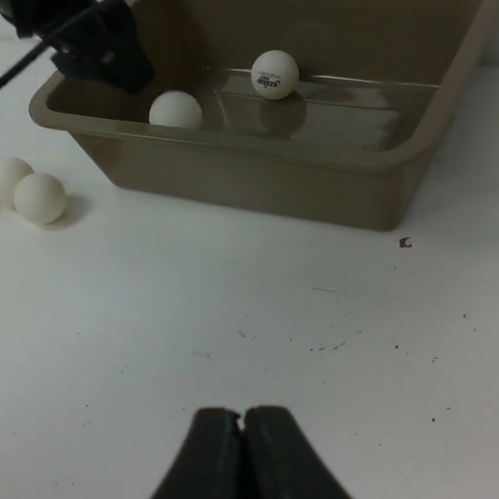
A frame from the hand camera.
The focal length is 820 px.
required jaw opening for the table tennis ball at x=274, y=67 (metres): 0.039
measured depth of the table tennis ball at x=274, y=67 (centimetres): 67.5
